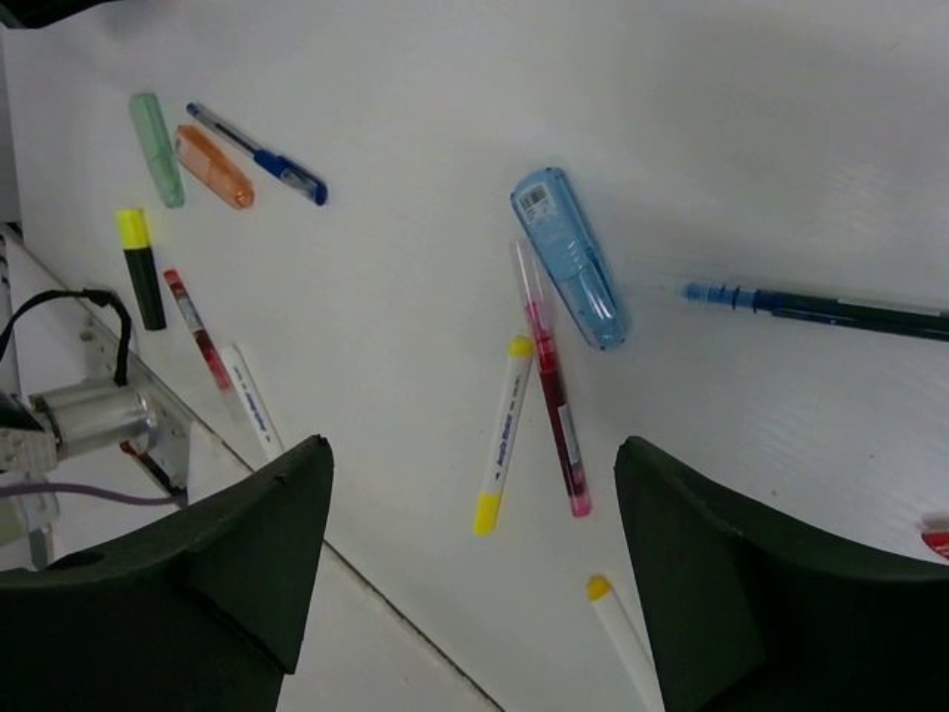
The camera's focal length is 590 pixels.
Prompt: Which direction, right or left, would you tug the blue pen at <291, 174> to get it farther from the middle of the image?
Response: left

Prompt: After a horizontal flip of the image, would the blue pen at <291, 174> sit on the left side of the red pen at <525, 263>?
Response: no

